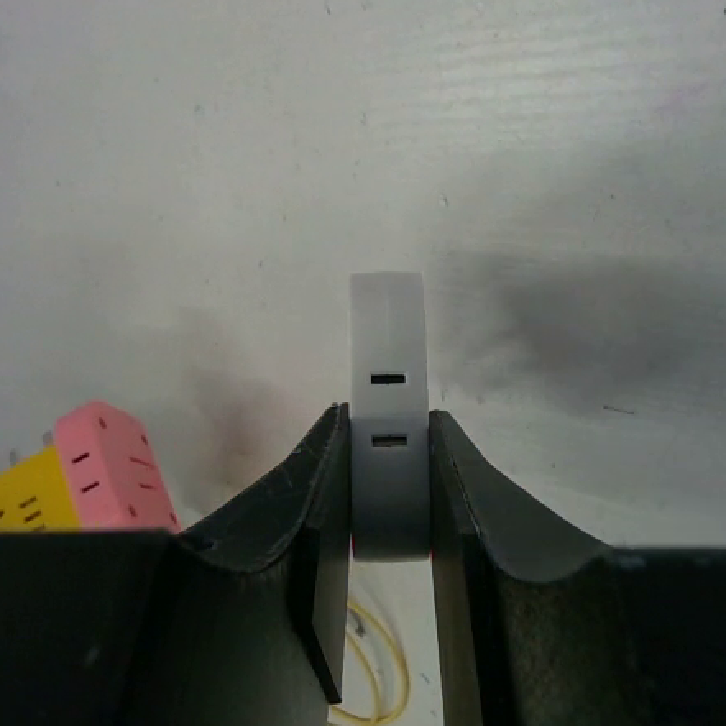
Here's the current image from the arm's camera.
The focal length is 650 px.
Q1. In camera terms, the target is the cube at pixel (109, 460): what left/right, up/down and forward/back move should the white charger block at pixel (390, 340) make to get there?
A1. Left by 11.1 cm, down by 4.6 cm, forward by 11.4 cm

Q2. From what you can see, is the white charger block at pixel (390, 340) too wide to fit between fingers opened to 4 cm?
A2. No

